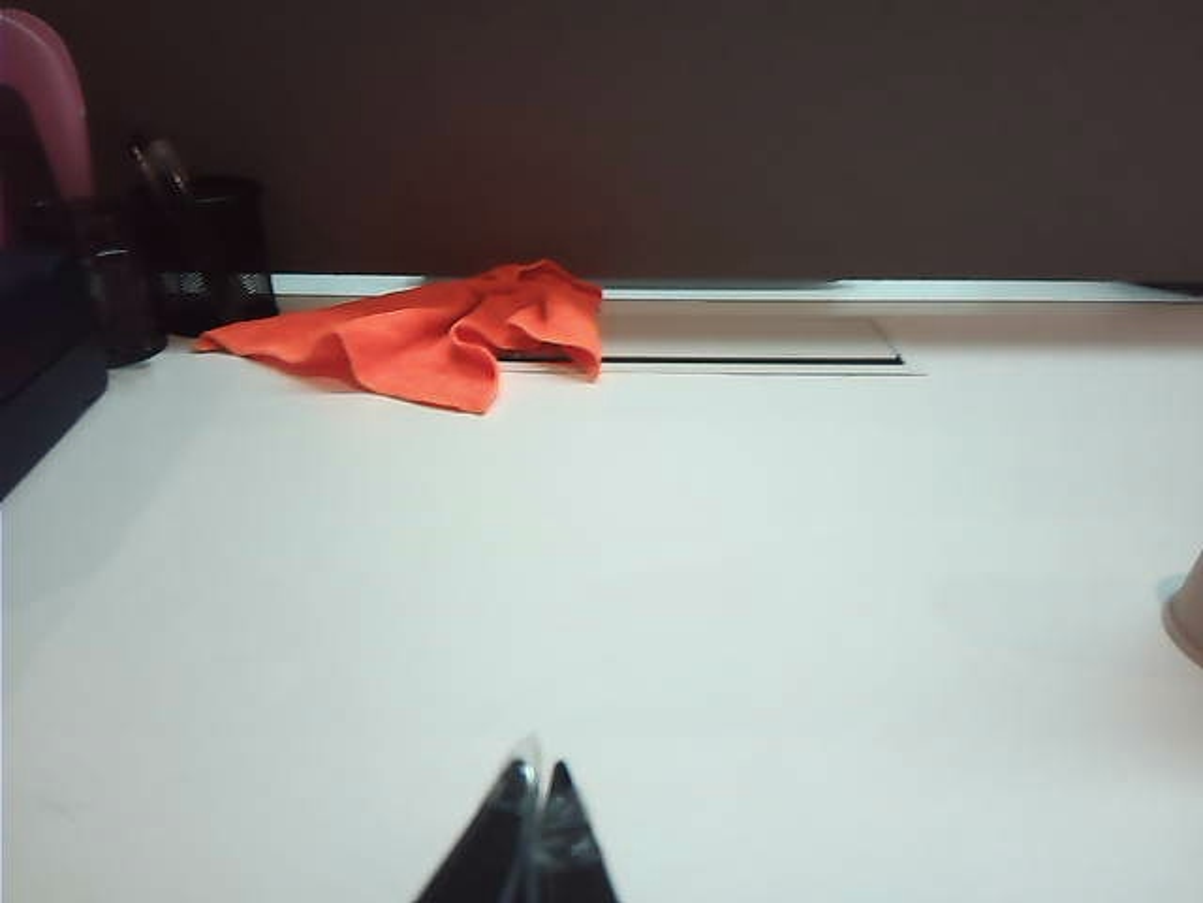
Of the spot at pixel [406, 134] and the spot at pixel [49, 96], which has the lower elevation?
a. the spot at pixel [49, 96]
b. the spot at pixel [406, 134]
b
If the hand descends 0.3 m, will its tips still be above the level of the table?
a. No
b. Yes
a
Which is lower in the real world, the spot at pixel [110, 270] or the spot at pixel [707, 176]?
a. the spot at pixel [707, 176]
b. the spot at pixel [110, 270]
b
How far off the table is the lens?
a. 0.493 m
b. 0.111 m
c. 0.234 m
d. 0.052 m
c
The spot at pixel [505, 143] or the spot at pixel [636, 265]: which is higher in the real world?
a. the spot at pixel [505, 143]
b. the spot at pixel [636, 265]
a
